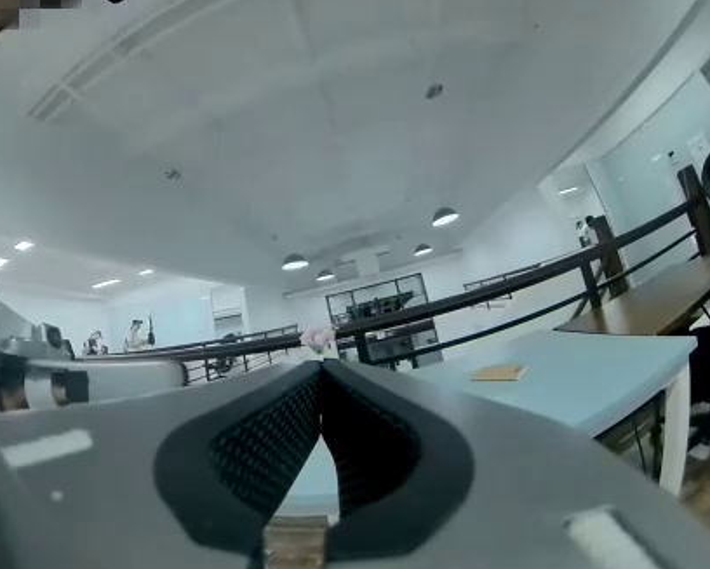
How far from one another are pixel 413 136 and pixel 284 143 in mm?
2032

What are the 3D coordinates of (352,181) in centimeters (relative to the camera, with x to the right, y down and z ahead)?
(-2.5, -183.4, 449.6)

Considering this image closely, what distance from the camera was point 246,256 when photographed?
5641 mm

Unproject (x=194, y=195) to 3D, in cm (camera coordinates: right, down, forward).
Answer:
(-261.2, -137.5, 363.7)

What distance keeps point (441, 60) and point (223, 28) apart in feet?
8.272

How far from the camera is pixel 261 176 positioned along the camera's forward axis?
12.181 feet

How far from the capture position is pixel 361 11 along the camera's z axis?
67.42 inches

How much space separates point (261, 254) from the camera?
6110 millimetres

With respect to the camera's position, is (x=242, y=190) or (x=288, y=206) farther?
(x=288, y=206)

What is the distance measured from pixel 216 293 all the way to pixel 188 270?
6.710ft

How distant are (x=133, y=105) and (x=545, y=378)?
3801 mm

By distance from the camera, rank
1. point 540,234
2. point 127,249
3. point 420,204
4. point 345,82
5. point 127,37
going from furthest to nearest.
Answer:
1. point 420,204
2. point 540,234
3. point 127,249
4. point 345,82
5. point 127,37

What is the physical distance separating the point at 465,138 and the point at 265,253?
198.23 inches

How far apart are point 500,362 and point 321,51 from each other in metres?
3.040

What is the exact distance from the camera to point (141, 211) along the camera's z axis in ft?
9.734

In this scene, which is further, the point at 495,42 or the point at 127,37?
the point at 495,42

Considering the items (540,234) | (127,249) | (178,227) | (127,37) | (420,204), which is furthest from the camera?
(420,204)

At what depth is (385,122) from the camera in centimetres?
332.5

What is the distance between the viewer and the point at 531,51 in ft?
7.272

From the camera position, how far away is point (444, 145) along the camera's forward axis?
4.126 metres

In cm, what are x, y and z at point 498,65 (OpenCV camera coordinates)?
(207.4, -285.1, 263.9)

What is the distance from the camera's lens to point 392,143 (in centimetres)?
377.2

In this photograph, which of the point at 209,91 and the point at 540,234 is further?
the point at 540,234
